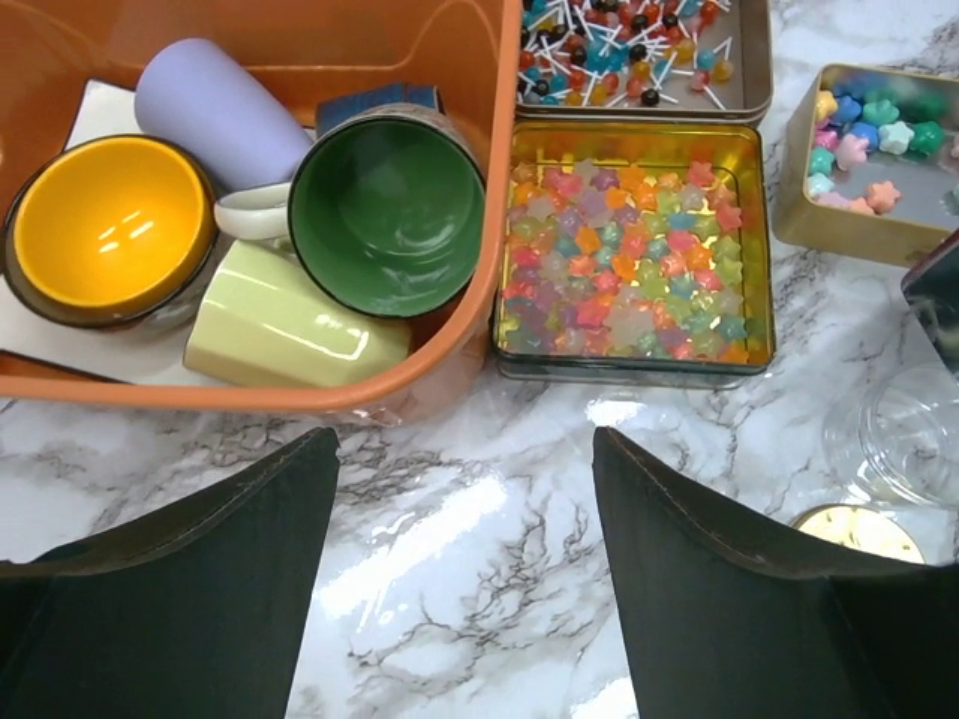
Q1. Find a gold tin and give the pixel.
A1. [630, 367]

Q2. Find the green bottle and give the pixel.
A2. green bottle not visible

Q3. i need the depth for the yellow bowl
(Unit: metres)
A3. 0.371

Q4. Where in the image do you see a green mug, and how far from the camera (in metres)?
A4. [387, 210], 0.386m

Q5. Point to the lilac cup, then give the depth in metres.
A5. [218, 113], 0.362m

